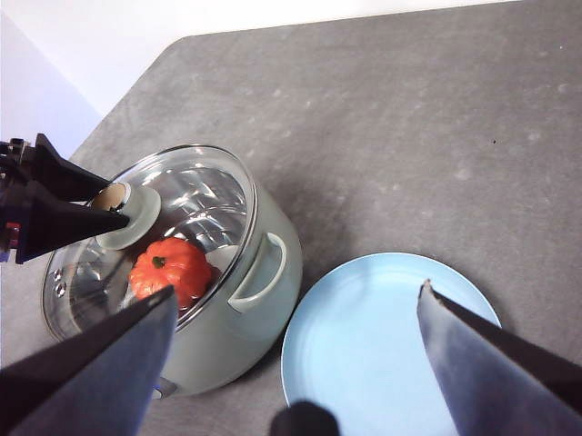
Input: Is the orange-red pumpkin seen at column 171, row 265 at a distance of less than 0.8 m from the tips of the gripper fingers?
Output: Yes
Input: Is the plate seen at column 382, row 344 on the left or right of the gripper as seen in the photo?
Output: right
Input: Tool tip moves 0.3 m along its heading. Still short of the plate seen at column 382, row 344 afterwards?
Output: No
Input: In the end effector frame, what up/down move lines me up with the plate seen at column 382, row 344, in m? Positive means up.
Output: -0.183
